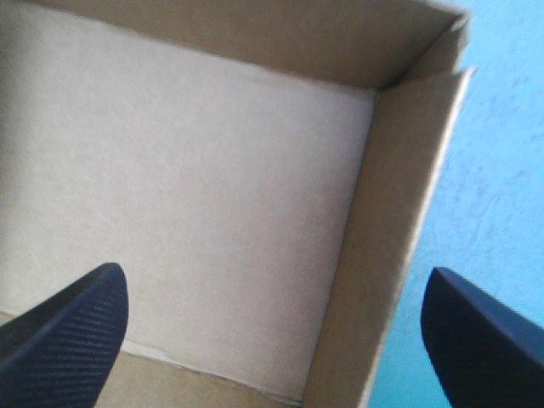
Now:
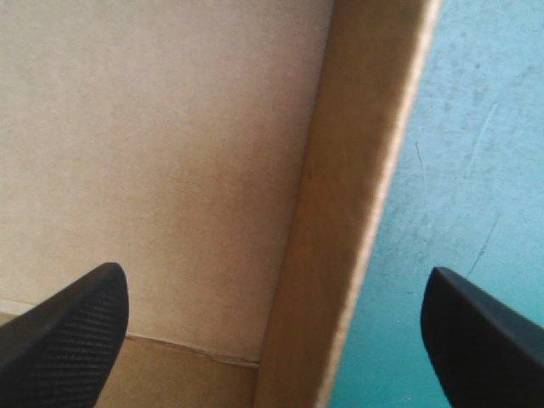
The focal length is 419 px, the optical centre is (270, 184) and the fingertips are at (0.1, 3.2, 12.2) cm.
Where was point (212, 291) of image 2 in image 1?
[266, 336]
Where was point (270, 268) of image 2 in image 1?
[315, 319]
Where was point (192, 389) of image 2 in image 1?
out of view
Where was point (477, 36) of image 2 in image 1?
[480, 146]
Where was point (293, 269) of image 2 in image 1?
[337, 317]
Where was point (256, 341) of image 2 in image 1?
[300, 382]
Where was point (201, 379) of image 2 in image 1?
out of view
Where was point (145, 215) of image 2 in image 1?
[219, 270]
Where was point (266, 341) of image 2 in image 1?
[309, 381]
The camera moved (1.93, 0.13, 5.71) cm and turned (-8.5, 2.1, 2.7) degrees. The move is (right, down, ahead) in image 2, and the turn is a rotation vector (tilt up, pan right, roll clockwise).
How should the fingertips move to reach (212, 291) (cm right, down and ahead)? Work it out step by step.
In image 1: (266, 336)
Lens distortion: small
Corrected for the turn = (266, 336) rotated by (8.5, -2.1, -2.7) degrees = (257, 269)
Parallax in x = 257 - 212 = 45 px
Pixels from centre = 257 - 270 = -13 px
Depth = (focal length × move right - pixels from centre × move ahead) / parallax = (419 × 1.93 - (-13) × 5.71) / 45 = (808.67 - (-74.23)) / 45 = 882.9 / 45 = 19.6 cm
Right of the camera = (x - centre x) × depth / focal length = (212 - 270) × 19.6 / 419 = -2.7 cm
Down from the camera = (y - centre y) × depth / focal length = (291 - 184) × 19.6 / 419 = 5.0 cm
From the fingertips = (right, down, depth) - fingertips = (-2.7, 5.0, 19.6) - (0.1, 3.2, 12.2) = (-2.8, 1.8, 7.4) cm
Would closing now pinch that exact spot? no
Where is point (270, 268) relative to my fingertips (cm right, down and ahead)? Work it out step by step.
In image 1: (315, 319)
Lens distortion: small
Corrected for the turn = (315, 319) rotated by (8.5, -2.1, -2.7) degrees = (303, 251)
Parallax in x = 303 - 270 = 33 px
Pixels from centre = 303 - 270 = 33 px
Depth = (focal length × move right - pixels from centre × move ahead) / parallax = (419 × 1.93 - 33 × 5.71) / 33 = (808.67 - 188.43) / 33 = 620.24 / 33 = 18.8 cm
Right of the camera = (x - centre x) × depth / focal length = (270 - 270) × 18.8 / 419 = 0.0 cm
Down from the camera = (y - centre y) × depth / focal length = (268 - 184) × 18.8 / 419 = 3.8 cm
From the fingertips = (right, down, depth) - fingertips = (0.0, 3.8, 18.8) - (0.1, 3.2, 12.2) = (-0.1, 0.6, 6.6) cm
Would closing now pinch that exact spot? no
